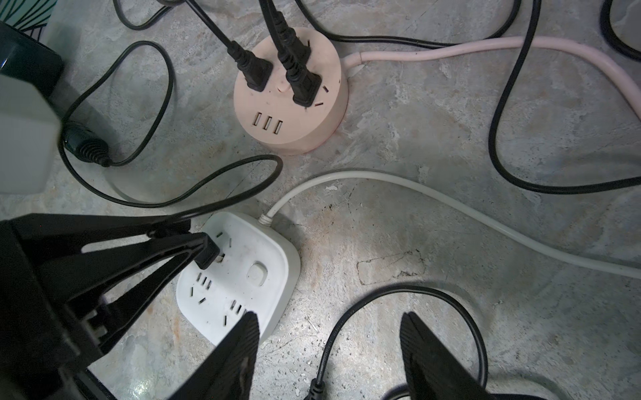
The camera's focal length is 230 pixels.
**Question:** Homework: given the wrist camera view, must the robot's hand move up or down to point directly at the plug at pixel x=255, y=72?
A. down
B. up
**Answer:** B. up

**Question:** The plug at pixel x=255, y=72 left of the gripper?
A. Yes
B. No
**Answer:** A. Yes

**Question:** Am I to the right of the hub at pixel x=256, y=294, meaning I should slide left?
A. No
B. Yes
**Answer:** B. Yes

**Question:** Please estimate how far the plug at pixel x=255, y=72 lies ahead of the gripper tips along its pointing axis.
A. 16.3 centimeters
B. 34.2 centimeters
**Answer:** A. 16.3 centimeters

